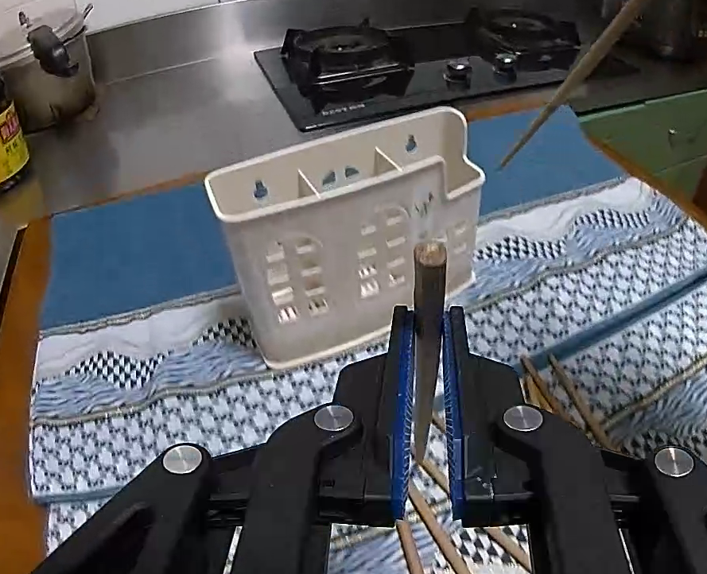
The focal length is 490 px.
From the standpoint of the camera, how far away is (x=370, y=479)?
74 millimetres

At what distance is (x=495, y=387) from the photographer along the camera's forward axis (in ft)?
0.296

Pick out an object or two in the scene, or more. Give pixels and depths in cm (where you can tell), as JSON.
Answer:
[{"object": "soft woven cloth", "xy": [624, 288], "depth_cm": 39.3}, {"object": "white basket", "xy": [346, 233], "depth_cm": 31.0}, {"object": "table", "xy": [12, 400]}]

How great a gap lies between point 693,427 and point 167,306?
1.458 feet

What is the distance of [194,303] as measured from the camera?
1.394 ft

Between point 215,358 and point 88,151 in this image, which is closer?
point 215,358

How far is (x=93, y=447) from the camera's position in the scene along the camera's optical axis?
0.321 m

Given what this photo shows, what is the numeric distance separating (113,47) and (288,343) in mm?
889

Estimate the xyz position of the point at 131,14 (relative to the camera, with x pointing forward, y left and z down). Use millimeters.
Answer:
(867, 509, -553)

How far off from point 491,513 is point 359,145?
1.018ft

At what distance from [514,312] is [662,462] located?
341 millimetres

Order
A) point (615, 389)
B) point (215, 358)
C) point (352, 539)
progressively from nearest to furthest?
point (352, 539) → point (615, 389) → point (215, 358)

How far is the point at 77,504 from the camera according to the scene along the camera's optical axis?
28.9cm

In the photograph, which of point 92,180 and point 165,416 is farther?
point 92,180

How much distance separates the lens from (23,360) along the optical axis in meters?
0.385

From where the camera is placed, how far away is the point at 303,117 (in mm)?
725

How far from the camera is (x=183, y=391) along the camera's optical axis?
358 mm

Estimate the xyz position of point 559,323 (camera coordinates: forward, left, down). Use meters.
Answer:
(0.375, -0.166, 0.034)
